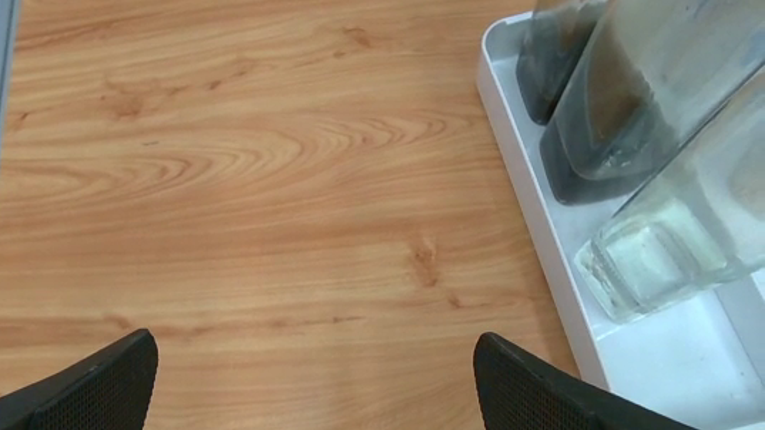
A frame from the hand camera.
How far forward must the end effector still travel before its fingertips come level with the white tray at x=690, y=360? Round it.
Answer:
9 cm
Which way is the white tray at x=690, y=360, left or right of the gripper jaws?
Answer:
right
